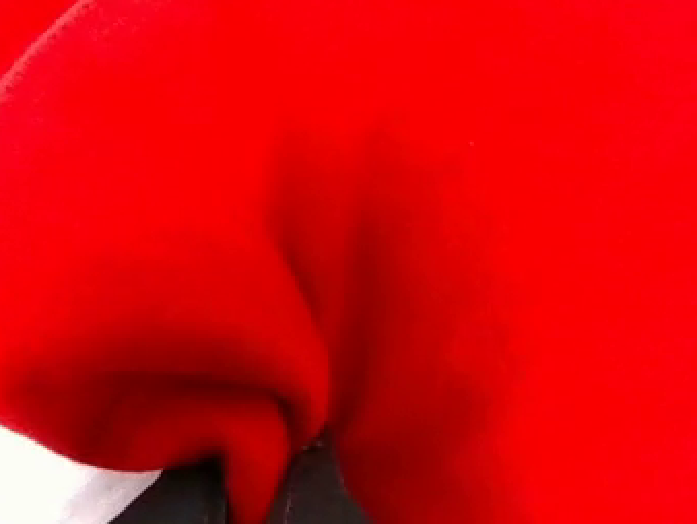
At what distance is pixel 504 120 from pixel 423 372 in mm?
42

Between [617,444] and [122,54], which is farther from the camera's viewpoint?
[617,444]

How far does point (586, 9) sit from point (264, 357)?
7.6 cm

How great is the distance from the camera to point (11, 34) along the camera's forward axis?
0.125 m

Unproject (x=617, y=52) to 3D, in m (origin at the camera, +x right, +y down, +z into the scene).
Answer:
(0.043, -0.034, 0.138)

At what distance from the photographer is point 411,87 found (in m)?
0.127

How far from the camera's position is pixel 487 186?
0.133m

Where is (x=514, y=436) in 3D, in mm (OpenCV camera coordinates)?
(28, 30, 139)

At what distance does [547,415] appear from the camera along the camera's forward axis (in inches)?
5.50

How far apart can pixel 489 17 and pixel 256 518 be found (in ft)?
0.276

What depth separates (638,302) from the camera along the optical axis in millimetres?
142

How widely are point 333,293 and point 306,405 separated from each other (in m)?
0.019

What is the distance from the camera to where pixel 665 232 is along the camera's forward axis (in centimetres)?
14.2

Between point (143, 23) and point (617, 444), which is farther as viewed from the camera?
point (617, 444)

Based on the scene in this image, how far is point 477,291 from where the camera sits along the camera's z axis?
13.5cm

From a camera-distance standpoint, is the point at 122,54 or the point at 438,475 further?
the point at 438,475

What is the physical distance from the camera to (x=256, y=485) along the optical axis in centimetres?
10.4
